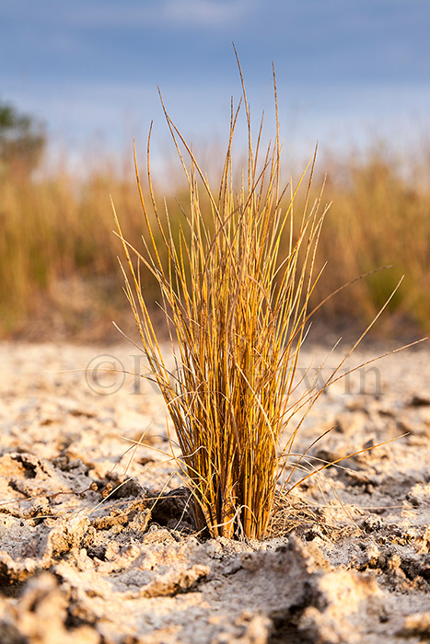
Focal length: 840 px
the surface at <254, 454> depth ... 752 millimeters
Euclidean distance the grass clump at pixel <231, 328> to the surface at <236, 399> ... 72 millimeters
depth to the grass clump ... 719 millimeters
depth to the surface at <199, 365> ... 752 millimeters
the surface at <225, 386> camera range ... 750 millimeters
lens-to-surface at <236, 399> distance ... 751 millimeters
